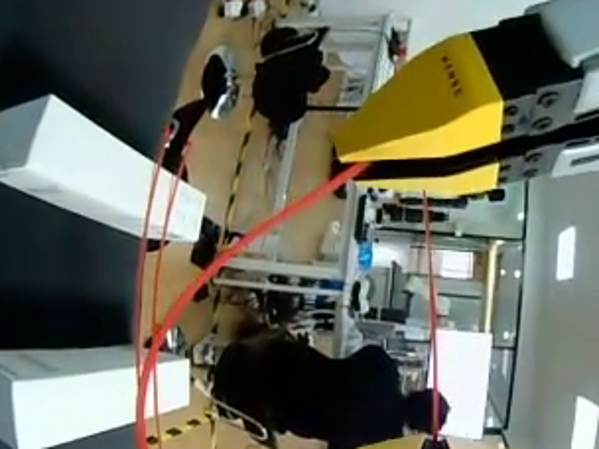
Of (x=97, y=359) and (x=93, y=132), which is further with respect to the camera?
(x=97, y=359)

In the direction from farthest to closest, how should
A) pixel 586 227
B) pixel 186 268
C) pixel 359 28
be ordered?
pixel 586 227
pixel 359 28
pixel 186 268

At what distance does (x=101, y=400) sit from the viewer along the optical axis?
0.359 meters

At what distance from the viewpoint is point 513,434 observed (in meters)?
4.672

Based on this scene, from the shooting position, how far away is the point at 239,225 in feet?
8.040

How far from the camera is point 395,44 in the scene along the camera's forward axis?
7.442ft

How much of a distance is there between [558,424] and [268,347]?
145.61 inches

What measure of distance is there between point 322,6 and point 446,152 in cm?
344.4

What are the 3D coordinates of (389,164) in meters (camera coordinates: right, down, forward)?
(0.027, -0.019, 0.125)

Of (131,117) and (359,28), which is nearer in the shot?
(131,117)

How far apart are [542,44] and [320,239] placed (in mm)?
3878

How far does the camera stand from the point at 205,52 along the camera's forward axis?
1.927 m

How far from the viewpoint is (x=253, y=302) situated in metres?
2.633

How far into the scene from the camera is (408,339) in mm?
2878

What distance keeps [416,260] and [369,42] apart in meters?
3.597

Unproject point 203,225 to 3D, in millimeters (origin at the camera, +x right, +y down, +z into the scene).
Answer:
(-489, -1, 2071)

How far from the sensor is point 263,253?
2290mm

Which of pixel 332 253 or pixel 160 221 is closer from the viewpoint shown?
pixel 160 221

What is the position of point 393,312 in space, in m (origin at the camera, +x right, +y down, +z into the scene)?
(0.718, 0.684, 3.129)

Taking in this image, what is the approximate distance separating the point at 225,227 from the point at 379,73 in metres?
1.172

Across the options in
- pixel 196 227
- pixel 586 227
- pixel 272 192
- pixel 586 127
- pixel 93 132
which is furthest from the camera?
pixel 586 227

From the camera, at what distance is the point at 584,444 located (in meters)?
2.667

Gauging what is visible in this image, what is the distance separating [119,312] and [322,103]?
3289mm
